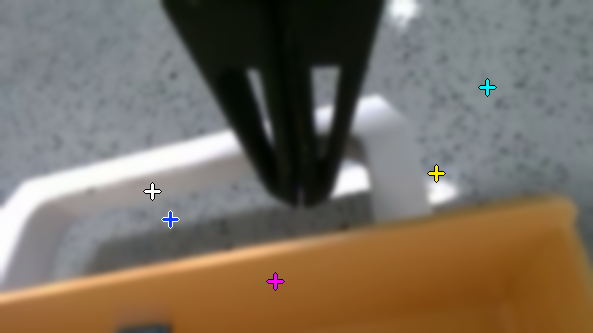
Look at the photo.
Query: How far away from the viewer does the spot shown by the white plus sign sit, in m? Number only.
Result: 0.137
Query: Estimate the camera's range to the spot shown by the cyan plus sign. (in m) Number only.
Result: 0.147
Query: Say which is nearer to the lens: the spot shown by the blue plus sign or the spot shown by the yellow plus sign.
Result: spot shown by the yellow plus sign
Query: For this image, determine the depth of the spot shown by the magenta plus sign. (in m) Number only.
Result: 0.089
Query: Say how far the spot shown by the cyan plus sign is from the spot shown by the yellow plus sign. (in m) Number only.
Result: 0.043
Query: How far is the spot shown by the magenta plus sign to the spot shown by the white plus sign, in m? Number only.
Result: 0.067
